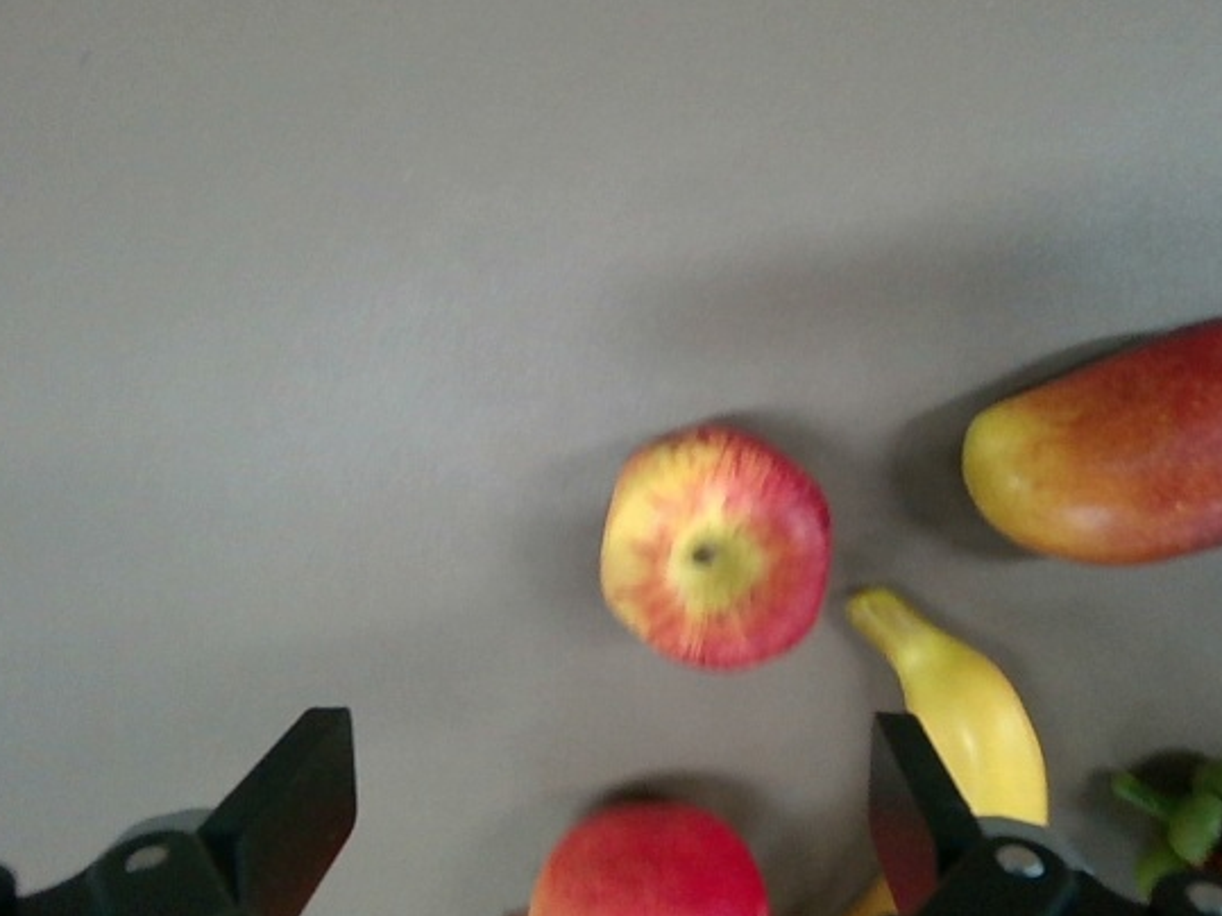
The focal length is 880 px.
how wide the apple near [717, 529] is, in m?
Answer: 0.064 metres
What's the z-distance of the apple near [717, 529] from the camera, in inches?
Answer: 9.7 inches
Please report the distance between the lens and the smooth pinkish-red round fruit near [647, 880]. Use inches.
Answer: 10.5 inches
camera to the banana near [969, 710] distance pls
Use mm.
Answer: 281 millimetres
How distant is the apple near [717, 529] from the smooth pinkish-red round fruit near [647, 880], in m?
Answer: 0.113 metres
